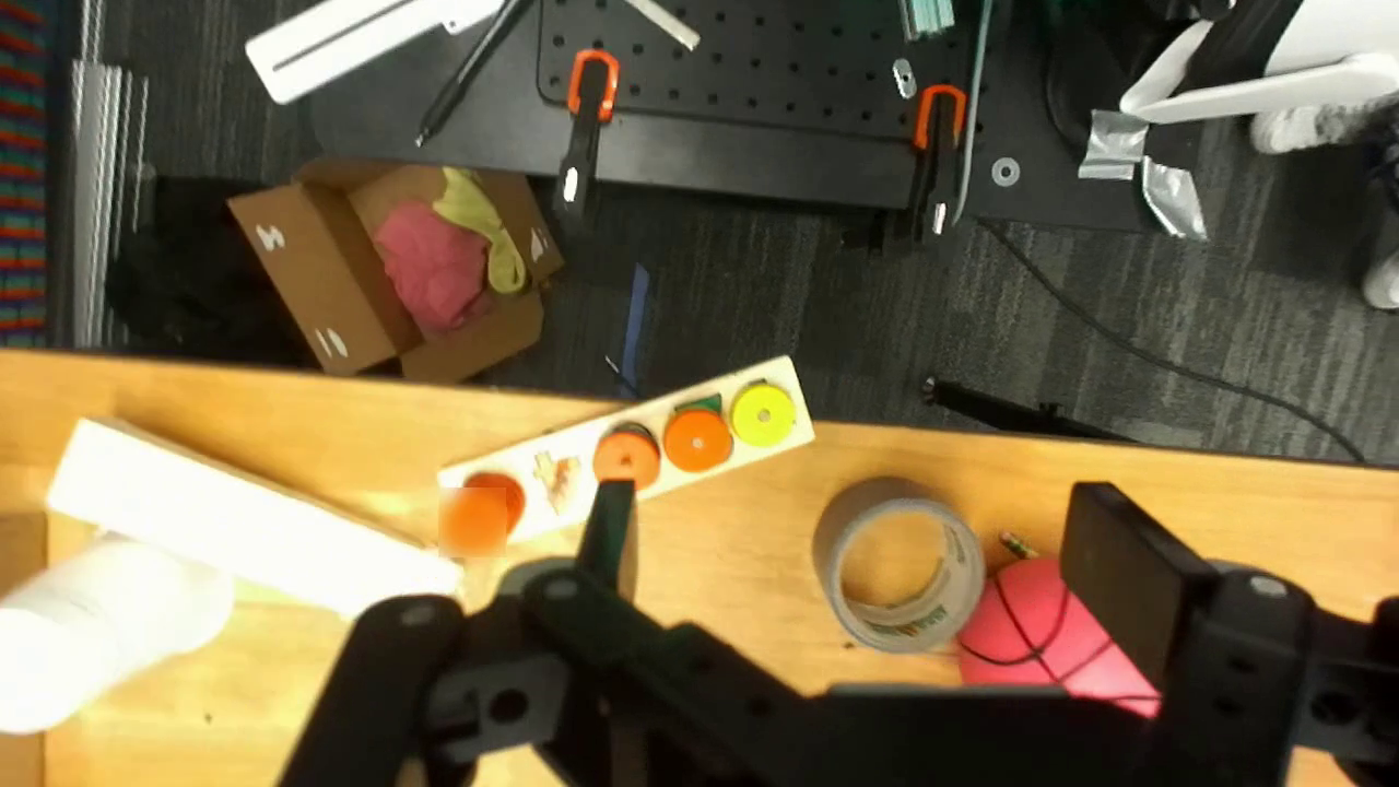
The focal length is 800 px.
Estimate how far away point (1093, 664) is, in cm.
39.9
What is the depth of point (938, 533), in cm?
49.8
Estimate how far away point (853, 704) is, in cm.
9.2
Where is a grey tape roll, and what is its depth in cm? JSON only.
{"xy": [910, 626], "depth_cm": 48.0}
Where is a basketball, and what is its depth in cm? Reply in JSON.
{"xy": [1032, 641], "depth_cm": 42.5}
